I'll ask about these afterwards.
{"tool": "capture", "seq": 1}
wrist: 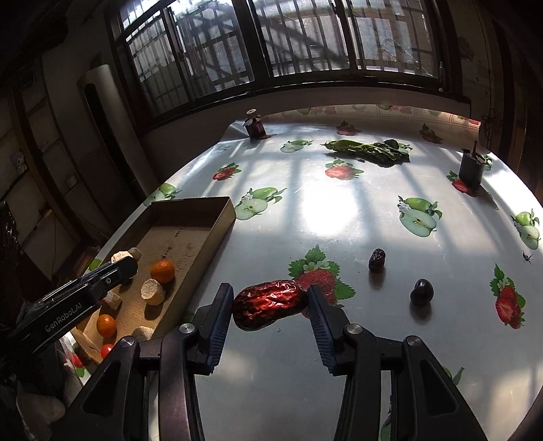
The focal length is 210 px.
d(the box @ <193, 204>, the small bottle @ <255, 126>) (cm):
40.4
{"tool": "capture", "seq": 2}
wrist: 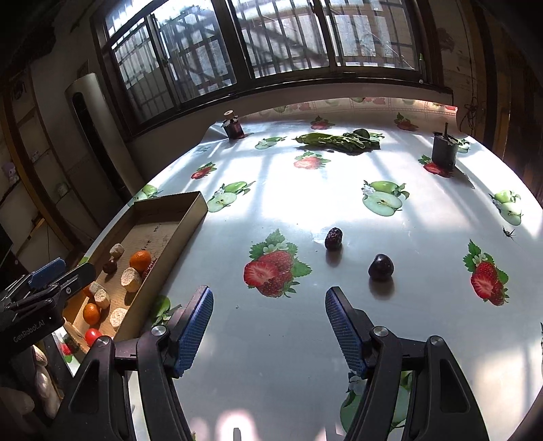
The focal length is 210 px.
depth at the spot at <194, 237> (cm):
30.2
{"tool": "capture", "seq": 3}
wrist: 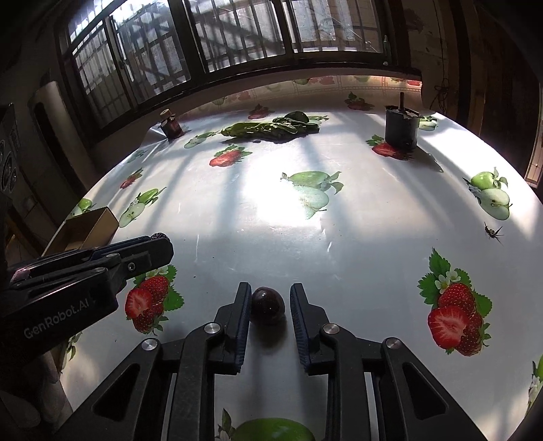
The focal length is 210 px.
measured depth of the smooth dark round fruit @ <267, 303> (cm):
12.6
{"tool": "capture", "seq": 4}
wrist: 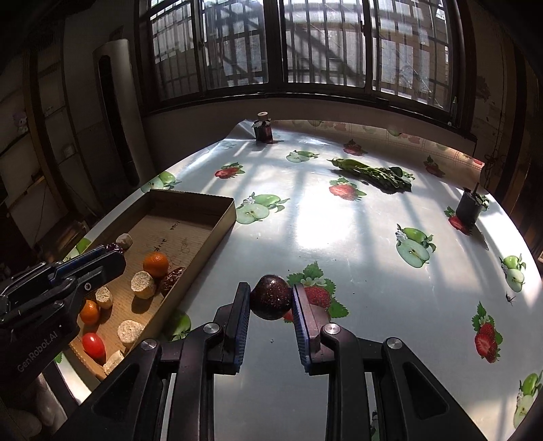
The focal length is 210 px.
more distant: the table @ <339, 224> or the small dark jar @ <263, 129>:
small dark jar
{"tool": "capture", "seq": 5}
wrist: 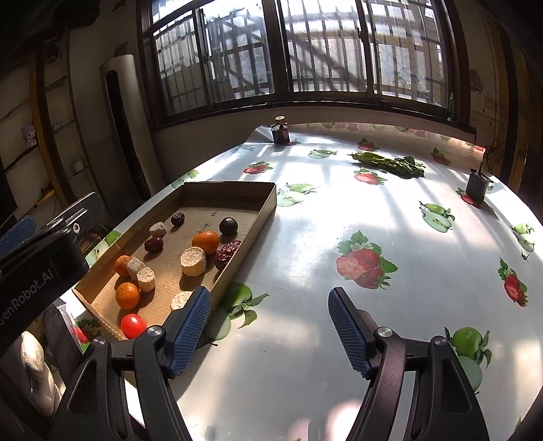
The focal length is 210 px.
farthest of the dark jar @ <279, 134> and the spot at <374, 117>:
spot at <374, 117>
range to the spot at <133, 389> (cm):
12.3
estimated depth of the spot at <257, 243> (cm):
27.4
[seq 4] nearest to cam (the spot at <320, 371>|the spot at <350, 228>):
spot at <320, 371>
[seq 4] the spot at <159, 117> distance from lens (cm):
147.9
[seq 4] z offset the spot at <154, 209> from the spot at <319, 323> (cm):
29.0
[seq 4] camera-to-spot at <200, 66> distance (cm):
118.3
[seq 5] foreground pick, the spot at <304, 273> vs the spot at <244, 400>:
spot at <244, 400>
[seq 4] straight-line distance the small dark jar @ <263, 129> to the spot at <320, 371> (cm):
66.9
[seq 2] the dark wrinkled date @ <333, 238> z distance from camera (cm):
21.5
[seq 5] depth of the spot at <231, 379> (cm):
14.1
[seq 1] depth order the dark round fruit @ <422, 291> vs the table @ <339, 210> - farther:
table
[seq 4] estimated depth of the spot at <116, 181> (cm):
163.4
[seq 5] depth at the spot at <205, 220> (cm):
33.0
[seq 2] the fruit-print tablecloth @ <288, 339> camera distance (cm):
16.6
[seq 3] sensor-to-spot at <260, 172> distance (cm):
26.9
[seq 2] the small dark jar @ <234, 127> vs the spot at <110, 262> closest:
spot at <110, 262>
